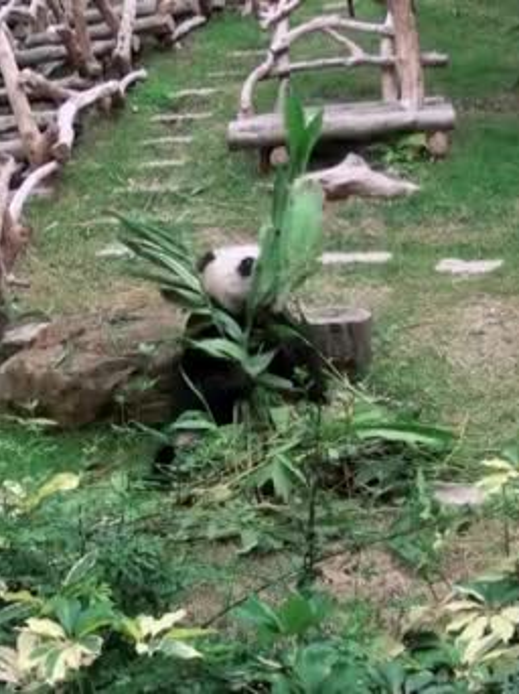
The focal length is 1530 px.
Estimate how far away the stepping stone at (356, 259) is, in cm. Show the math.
Endpoints: (319, 258), (392, 257)
Actual span ≈ 38.4 cm
Span in the image = √((392 − 319)² + (258 − 257)²) = 73 px
Depth = focal length × actual span ÷ span in the image = 1530 × 38.4 ÷ 73 = 804.8 cm
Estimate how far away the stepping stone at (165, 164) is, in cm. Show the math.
Endpoints: (138, 165), (186, 162)
Actual span ≈ 31.9 cm
Span in the image = √((186 − 138)² + (165 − 162)²) = 48 px
Depth = focal length × actual span ÷ span in the image = 1530 × 31.9 ÷ 48 = 1016.8 cm
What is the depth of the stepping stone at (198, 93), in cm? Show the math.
Endpoints: (169, 94), (219, 91)
Actual span ≈ 38.5 cm
Span in the image = √((219 − 169)² + (94 − 91)²) = 50 px
Depth = focal length × actual span ÷ span in the image = 1530 × 38.5 ÷ 50 = 1178.1 cm
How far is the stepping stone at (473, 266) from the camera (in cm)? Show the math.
Endpoints: (435, 265), (501, 266)
Actual span ≈ 33.8 cm
Span in the image = √((501 − 435)² + (266 − 265)²) = 66 px
Depth = focal length × actual span ÷ span in the image = 1530 × 33.8 ÷ 66 = 783.5 cm
